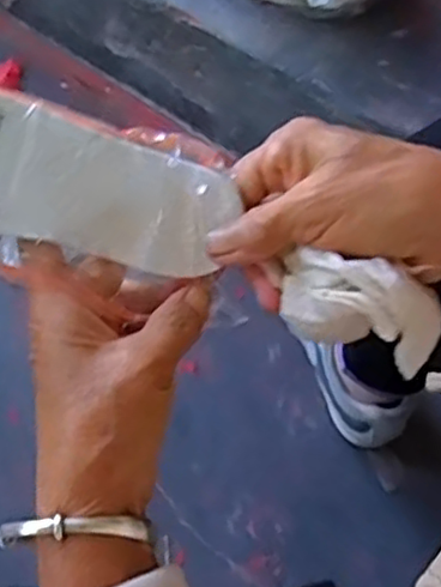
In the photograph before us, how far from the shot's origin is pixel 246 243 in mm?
313

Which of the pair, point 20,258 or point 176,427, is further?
point 176,427

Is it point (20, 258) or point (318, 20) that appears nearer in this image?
point (20, 258)

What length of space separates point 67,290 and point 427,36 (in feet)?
2.061

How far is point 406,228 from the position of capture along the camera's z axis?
29.1 cm

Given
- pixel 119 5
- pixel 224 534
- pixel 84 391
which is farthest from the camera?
pixel 119 5

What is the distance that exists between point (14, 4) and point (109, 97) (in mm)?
171

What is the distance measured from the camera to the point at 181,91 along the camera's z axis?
2.892 ft

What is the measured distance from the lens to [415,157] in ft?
0.966

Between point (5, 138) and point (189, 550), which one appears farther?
point (189, 550)

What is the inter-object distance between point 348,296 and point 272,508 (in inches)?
20.26

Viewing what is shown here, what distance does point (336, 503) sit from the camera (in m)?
0.775

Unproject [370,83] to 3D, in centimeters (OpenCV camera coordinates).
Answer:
(15.6, -22.0, 78.3)

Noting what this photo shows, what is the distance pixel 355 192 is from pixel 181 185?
77 mm

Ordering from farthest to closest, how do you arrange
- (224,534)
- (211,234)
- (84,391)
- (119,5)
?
(119,5), (224,534), (211,234), (84,391)

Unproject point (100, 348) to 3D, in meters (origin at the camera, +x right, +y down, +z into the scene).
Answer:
(-0.048, 0.021, 0.301)

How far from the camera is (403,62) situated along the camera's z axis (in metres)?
0.793

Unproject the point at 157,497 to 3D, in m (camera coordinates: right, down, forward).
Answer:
(-0.063, 0.197, 0.751)

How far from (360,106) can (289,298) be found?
0.510 metres

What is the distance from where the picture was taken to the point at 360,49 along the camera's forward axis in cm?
79.0

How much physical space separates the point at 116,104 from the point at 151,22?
6.96 inches

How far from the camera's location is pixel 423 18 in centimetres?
80.8

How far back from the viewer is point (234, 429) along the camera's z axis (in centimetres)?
77.5
